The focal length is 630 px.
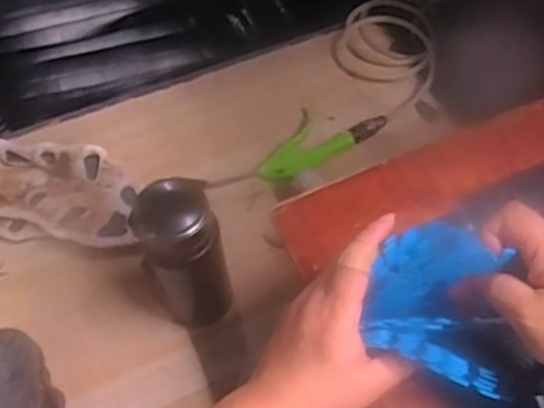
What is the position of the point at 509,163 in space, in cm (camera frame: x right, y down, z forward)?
(19.8, -3.4, 51.4)

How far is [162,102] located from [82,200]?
0.665 ft

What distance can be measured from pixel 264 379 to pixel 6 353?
0.368 meters

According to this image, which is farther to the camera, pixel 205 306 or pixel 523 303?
pixel 205 306

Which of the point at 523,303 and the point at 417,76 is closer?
the point at 523,303

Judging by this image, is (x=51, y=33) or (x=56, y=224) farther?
(x=51, y=33)

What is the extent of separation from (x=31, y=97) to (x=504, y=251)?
834 mm

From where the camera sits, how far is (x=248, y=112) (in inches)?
34.39

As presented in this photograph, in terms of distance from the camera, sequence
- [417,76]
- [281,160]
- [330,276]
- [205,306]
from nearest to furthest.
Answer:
1. [330,276]
2. [205,306]
3. [281,160]
4. [417,76]

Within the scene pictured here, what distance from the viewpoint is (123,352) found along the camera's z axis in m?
0.719

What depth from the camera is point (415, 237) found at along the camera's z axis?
41.9 cm

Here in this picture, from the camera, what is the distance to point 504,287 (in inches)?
13.69

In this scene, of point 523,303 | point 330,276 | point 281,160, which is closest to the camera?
point 523,303

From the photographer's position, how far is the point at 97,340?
728 mm

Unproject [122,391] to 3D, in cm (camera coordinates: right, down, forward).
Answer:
(-16.0, 20.2, 70.0)

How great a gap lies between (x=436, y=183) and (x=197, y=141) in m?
0.407

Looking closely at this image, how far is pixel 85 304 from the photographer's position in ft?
2.447

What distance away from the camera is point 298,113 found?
0.874m

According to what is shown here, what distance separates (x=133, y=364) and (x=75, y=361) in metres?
0.064

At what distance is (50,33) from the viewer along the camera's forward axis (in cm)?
100.2

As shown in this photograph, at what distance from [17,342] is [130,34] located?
1.885ft

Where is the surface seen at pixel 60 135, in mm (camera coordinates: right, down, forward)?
(-270, -88, 835)

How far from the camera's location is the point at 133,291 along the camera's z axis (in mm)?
742
